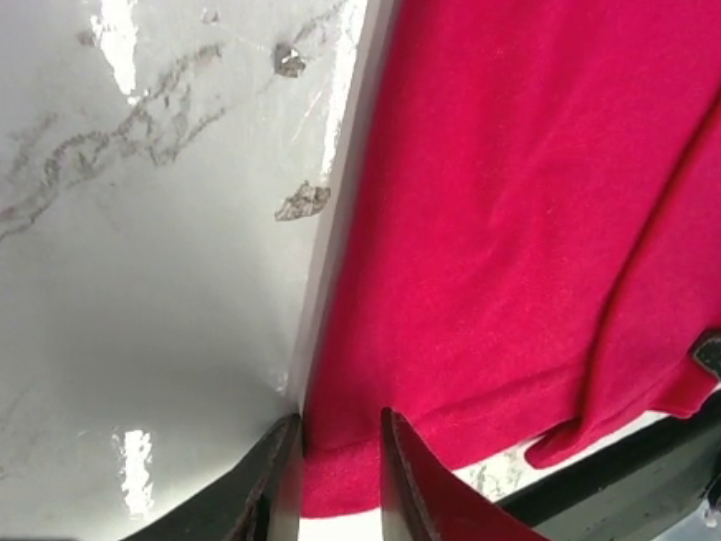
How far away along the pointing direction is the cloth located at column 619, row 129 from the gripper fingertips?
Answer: Moving straight along its axis, the tool tip reaches the level of the cloth after 54 millimeters.
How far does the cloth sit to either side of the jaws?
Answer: The left-right offset of the cloth with respect to the end effector is 67 millimeters to the right.
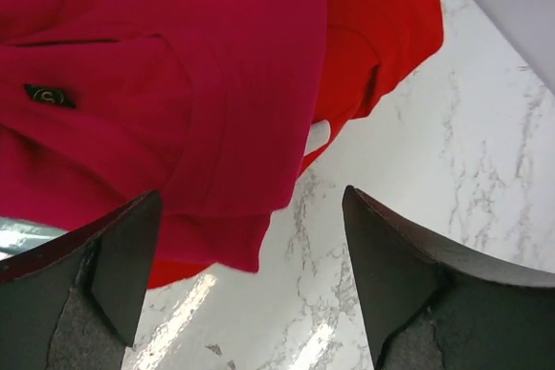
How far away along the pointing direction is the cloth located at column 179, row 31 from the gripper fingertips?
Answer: Moving straight along its axis, the tool tip reaches the level of the cloth located at column 179, row 31 after 94 millimeters.
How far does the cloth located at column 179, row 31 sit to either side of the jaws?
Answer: The left-right offset of the cloth located at column 179, row 31 with respect to the end effector is 38 millimeters to the left.
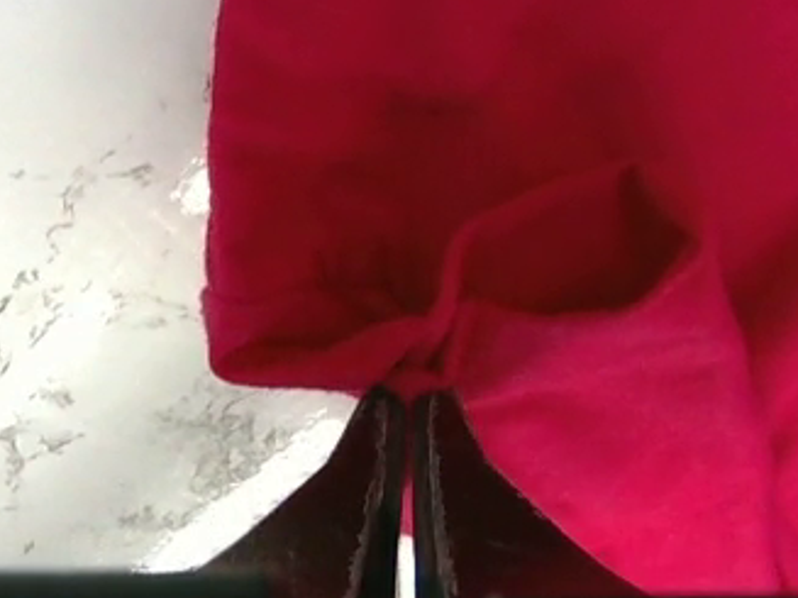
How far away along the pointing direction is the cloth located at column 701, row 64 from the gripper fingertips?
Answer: Moving straight along its axis, the tool tip reaches the level of the cloth after 37 millimeters.
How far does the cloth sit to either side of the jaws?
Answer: The left-right offset of the cloth with respect to the end effector is 45 millimeters to the right.
